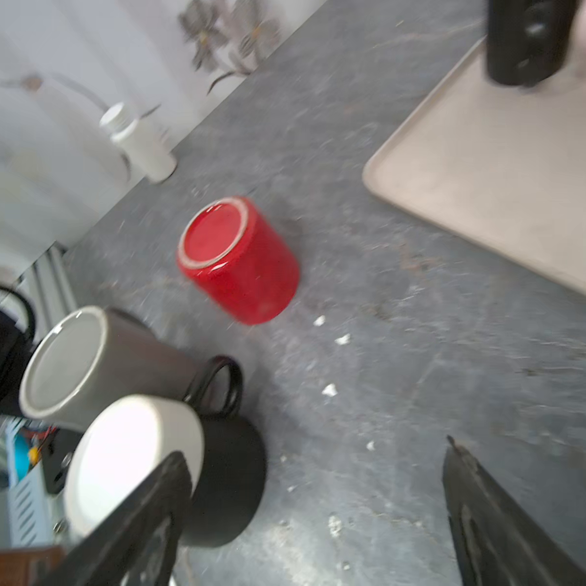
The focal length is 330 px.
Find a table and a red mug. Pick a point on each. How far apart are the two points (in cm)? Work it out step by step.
Table: at (441, 355), depth ≈ 24.7 cm
Red mug: at (239, 261), depth ≈ 26.6 cm
Gap across the image ≈ 16.9 cm
Depth gap = 26.6 − 24.7 = 1.9 cm
Distance = √(gap across the image² + depth gap²) = √(16.9² + 1.9²) = 17.0 cm
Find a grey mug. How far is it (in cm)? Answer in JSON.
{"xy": [87, 365], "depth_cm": 23.1}
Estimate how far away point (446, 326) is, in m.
0.257
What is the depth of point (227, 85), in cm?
64.8
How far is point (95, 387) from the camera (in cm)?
21.7
